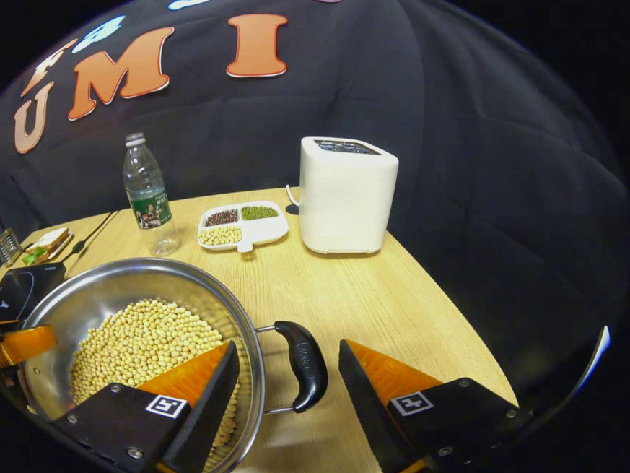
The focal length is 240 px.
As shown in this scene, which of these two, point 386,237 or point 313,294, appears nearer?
point 313,294

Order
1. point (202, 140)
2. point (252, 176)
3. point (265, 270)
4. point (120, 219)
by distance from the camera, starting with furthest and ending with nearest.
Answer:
point (252, 176), point (202, 140), point (120, 219), point (265, 270)

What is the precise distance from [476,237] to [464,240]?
0.162 ft

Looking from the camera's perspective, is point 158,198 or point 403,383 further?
point 158,198

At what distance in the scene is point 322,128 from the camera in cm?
64.4

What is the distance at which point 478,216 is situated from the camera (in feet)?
1.86

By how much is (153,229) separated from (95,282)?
0.490 feet

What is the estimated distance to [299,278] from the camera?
299 mm

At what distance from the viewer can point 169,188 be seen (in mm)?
589

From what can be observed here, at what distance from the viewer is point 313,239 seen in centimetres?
33.1

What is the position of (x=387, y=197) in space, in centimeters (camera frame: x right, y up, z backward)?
(9.8, 6.0, -29.7)

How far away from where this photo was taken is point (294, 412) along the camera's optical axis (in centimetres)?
13.7

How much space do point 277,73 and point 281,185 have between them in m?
0.41

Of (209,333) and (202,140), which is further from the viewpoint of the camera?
(202,140)

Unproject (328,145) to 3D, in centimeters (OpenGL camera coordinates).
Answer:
(2.5, 16.0, -33.5)

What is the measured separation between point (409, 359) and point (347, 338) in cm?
7.2

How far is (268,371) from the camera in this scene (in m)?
0.18

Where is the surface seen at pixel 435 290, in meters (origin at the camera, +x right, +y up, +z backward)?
(0.168, -0.080, -0.279)

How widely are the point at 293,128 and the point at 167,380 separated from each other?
70.7 centimetres

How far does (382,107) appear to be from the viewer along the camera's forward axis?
0.62 metres

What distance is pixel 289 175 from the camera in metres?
0.70

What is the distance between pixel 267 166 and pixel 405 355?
647mm

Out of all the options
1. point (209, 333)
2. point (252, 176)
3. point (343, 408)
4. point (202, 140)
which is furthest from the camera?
point (252, 176)
